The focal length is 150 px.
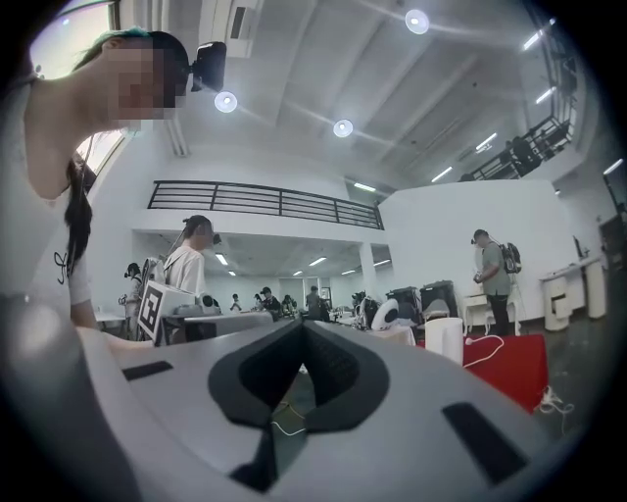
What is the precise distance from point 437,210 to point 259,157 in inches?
176.66

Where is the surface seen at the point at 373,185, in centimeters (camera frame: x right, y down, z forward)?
(226.2, -222.2, 470.6)

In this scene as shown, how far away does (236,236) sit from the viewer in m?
2.93

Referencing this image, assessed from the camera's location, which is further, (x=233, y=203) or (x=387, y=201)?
(x=387, y=201)

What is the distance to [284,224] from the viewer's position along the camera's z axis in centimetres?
312.3

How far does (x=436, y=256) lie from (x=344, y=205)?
2.59 meters

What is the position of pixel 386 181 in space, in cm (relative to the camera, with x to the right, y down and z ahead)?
(271.9, -237.0, 459.5)

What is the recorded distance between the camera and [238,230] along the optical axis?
279.9 centimetres

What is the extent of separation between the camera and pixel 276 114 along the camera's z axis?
285.7 cm

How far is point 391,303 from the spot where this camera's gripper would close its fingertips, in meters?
1.73

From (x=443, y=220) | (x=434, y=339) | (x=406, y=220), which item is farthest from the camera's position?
(x=406, y=220)

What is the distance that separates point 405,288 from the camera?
2618mm

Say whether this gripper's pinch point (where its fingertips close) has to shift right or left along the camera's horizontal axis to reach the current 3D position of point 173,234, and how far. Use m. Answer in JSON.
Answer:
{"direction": "left", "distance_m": 2.876}

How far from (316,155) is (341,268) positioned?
399.3 centimetres

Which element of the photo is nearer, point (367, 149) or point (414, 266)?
point (414, 266)

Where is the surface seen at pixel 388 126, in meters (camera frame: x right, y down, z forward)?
(2.324, -3.583, 3.293)

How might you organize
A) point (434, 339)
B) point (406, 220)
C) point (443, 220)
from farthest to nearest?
1. point (406, 220)
2. point (443, 220)
3. point (434, 339)

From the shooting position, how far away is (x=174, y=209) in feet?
8.10

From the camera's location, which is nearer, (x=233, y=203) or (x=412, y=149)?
(x=233, y=203)

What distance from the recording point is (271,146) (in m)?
3.65

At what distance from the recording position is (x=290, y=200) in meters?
3.46

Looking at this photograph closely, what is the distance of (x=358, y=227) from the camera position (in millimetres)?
3693

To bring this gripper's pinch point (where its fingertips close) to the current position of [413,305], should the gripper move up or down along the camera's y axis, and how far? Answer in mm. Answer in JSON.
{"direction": "down", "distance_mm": 1001}

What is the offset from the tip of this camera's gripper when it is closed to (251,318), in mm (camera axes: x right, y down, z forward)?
(-58, 25, 46)

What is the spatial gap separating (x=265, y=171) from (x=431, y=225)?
409.8cm

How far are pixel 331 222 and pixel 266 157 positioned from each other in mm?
2524

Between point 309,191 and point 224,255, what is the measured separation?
3.07m
